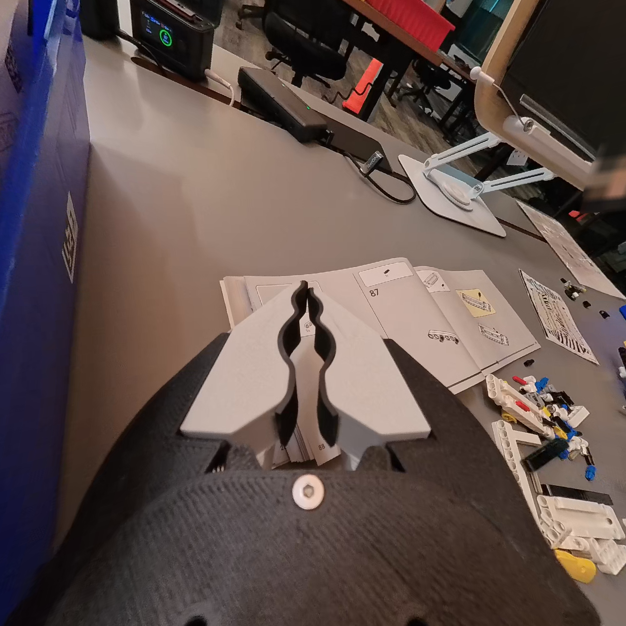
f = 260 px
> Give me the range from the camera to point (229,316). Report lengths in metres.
Roughly 0.178 metres.
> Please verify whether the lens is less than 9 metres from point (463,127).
Yes.
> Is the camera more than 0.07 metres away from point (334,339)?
Yes.
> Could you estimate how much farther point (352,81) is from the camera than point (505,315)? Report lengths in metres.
Roughly 2.977 metres.
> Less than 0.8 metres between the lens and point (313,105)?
Yes.
